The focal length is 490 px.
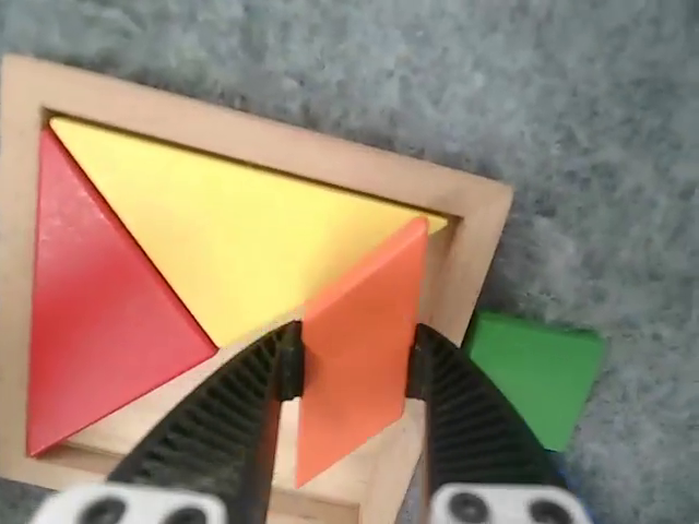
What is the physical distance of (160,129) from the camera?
0.117m

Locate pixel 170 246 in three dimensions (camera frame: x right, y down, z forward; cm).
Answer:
(-4.4, -0.2, 12.6)

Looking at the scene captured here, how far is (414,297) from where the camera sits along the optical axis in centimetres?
10.8

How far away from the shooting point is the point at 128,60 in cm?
12.2

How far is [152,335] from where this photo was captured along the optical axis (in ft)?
0.434

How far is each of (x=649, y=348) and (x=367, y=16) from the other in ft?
0.389

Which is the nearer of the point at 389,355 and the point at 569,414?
the point at 389,355

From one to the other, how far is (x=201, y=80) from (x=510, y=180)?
82mm

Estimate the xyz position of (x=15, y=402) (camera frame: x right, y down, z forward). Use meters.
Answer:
(-0.094, 0.042, 0.142)

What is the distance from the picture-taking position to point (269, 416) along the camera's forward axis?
0.305ft

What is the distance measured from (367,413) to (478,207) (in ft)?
0.186

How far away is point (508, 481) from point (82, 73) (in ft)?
0.393

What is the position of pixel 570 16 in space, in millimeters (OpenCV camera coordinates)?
(53, -56, 116)

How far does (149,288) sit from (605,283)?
12.1 cm

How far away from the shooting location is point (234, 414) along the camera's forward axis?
8.9 cm

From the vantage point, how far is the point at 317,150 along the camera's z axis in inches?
4.60

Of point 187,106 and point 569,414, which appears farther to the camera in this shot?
point 569,414

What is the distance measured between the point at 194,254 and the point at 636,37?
11.9 cm

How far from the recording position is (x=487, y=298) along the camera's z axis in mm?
137

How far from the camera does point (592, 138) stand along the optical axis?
0.406ft

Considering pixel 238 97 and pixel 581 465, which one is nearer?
pixel 238 97
